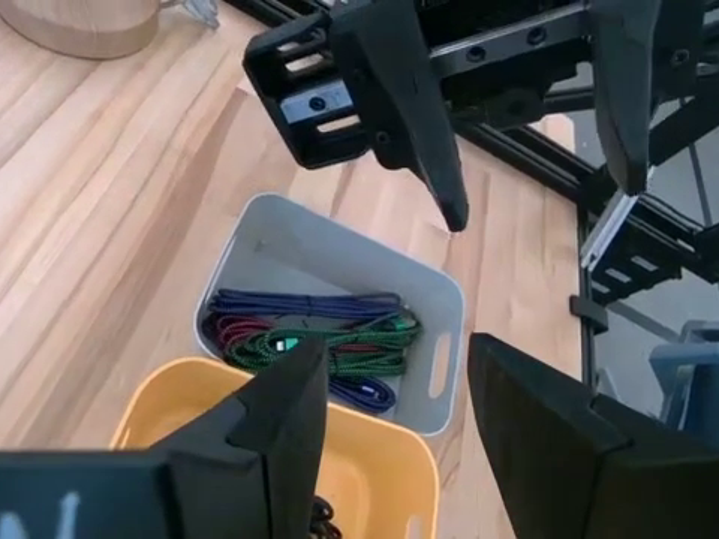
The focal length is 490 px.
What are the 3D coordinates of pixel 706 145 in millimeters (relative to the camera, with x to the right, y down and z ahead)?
(2298, -819, 3200)

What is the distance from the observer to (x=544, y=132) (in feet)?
2.332

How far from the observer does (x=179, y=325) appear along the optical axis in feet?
1.239

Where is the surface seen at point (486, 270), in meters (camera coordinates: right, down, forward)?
(0.145, 0.001, 0.556)

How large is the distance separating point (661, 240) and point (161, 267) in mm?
688

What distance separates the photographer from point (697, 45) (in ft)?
0.531

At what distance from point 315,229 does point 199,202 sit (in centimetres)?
11.7

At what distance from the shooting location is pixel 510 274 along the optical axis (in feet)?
1.869

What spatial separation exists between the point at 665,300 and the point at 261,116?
2297mm

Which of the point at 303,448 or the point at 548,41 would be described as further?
the point at 548,41

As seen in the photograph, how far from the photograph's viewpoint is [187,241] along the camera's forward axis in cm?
41.1

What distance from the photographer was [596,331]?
604mm

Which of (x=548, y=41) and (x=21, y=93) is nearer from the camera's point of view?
(x=548, y=41)

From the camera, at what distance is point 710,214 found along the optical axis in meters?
2.785

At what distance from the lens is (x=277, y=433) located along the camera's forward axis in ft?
0.207

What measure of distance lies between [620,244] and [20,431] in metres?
0.753

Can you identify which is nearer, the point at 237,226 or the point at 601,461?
the point at 601,461

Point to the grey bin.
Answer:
(325,337)
